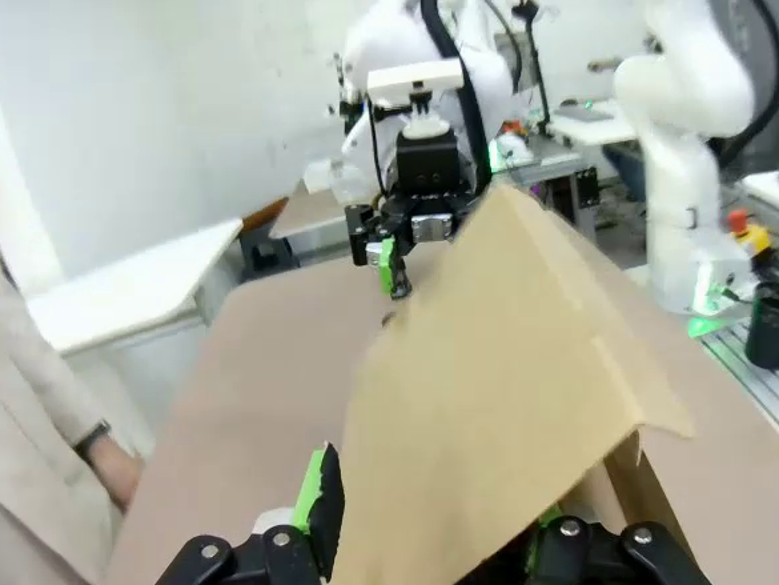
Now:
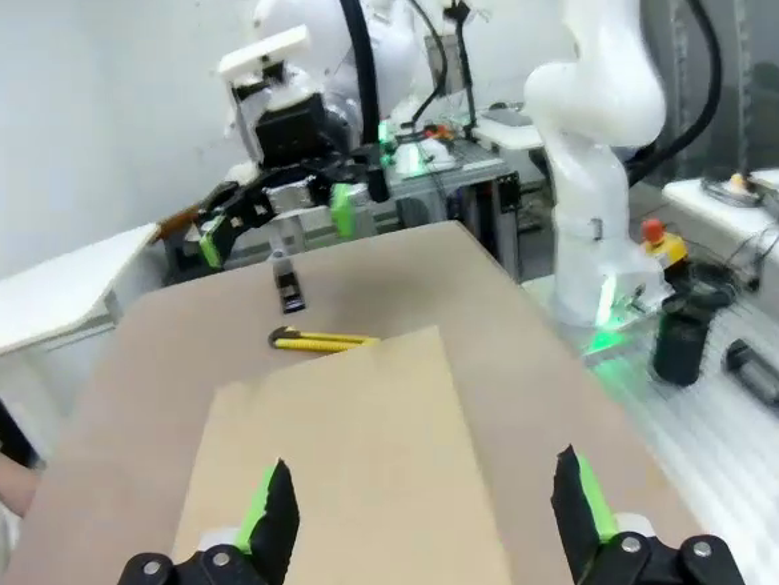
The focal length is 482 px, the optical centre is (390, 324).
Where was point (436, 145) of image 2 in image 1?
[513, 141]
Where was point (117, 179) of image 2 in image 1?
[190, 180]
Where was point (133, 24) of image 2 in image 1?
[199, 28]
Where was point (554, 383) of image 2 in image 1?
[671, 361]
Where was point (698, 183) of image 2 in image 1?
[775, 175]
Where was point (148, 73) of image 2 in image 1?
[217, 77]
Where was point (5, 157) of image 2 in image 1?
[79, 158]
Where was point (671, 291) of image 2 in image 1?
[759, 278]
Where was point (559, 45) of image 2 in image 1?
[622, 41]
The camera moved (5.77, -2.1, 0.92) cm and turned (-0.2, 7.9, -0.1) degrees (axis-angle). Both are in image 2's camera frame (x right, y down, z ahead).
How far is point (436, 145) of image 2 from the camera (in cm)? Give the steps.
Match in image 1: (513, 141)
Lens distortion: too large to triangulate
Depth by eye ≈ 165.2 cm
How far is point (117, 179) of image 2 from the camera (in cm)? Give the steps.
Match in image 1: (190, 180)
Lens distortion: too large to triangulate
Depth by eye ≈ 246.8 cm
